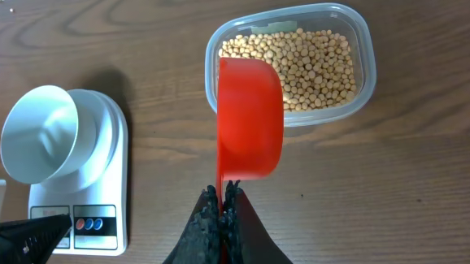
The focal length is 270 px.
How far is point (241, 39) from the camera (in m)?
0.29
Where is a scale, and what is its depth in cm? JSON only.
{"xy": [85, 194], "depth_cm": 34.7}
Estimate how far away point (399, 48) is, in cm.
29.8
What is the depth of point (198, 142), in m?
0.34
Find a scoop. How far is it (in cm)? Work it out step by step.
Location: (250, 107)
Edge pixels: (217, 128), (283, 129)
Size in pixels = sqrt((283 - 217)**2 + (129 - 128)**2) = 66 px
Physical size ~ 2.4 cm
Distance = focal length * physical size / size in pixels = 270 * 2.4 / 66 = 9.8 cm
